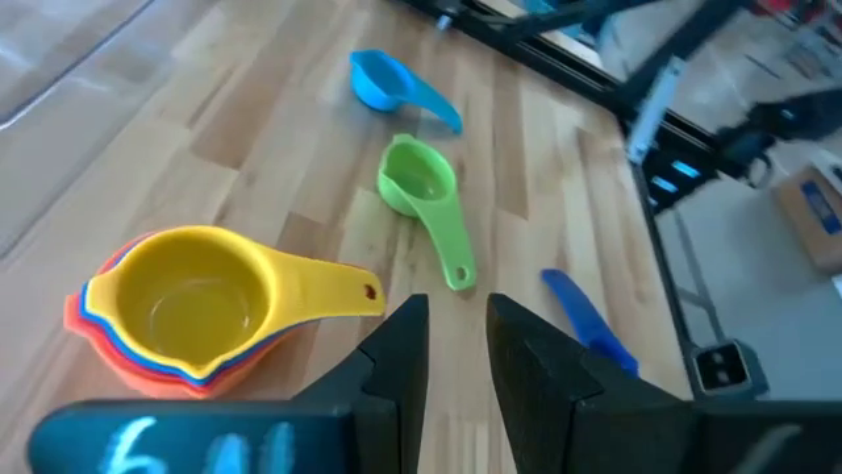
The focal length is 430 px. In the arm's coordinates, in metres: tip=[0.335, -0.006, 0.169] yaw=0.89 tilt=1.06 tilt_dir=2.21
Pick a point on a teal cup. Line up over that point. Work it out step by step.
Teal cup: at (382, 80)
Going straight down, the gripper lands at: (311, 453)
Error right in the image ≈ 0.006 m
Error up in the image ≈ 0.318 m
Image right, in the arm's axes = (cos(yaw), sin(yaw)) = (cos(0.89), sin(0.89)) = (0.629, 0.777)
Image up, in the arm's axes = (-sin(yaw), cos(yaw)) = (-0.777, 0.629)
Move = error right × image right + error up × image up = 0.006 × (0.629, 0.777) + 0.318 × (-0.777, 0.629) = (-0.243, 0.205) m
Target = tip + move = (0.335, -0.006) + (-0.243, 0.205) = (0.092, 0.199) m
Distance to move = √((-0.243)² + 0.205²) = 0.318 m
Lined up to begin with (within 0.02 m)? 0.318 ≥ 0.02, so no
